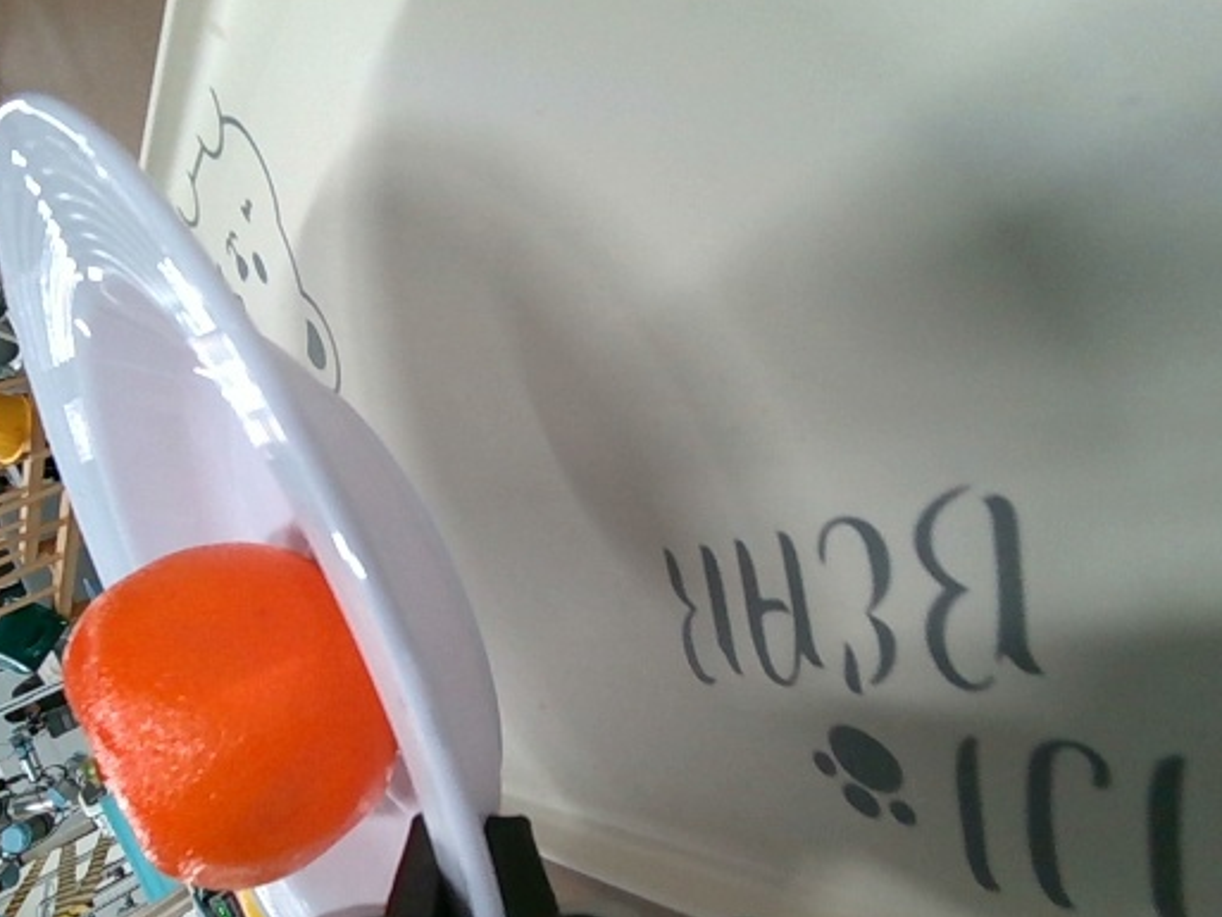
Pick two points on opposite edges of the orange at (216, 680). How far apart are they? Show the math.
Physical size ≈ 6.8 cm
Endpoints: (156, 560), (307, 863)
Size in the image = √((307 - 156)² + (863 - 560)²) = 339 px
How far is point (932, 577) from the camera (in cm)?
13.4
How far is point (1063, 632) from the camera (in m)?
0.120
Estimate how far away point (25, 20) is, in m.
0.451
